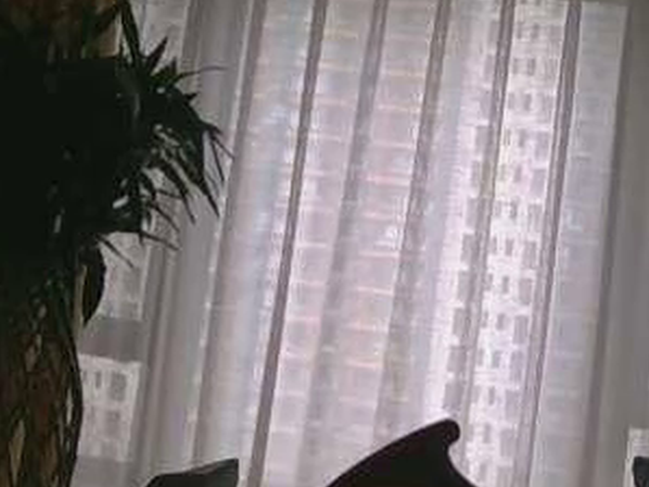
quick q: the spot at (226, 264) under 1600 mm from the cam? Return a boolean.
false
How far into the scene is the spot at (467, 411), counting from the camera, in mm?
2362 mm
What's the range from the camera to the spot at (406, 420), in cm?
237.6 cm
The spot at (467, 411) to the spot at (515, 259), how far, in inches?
17.8 in
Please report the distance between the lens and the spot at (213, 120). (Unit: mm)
2587 mm
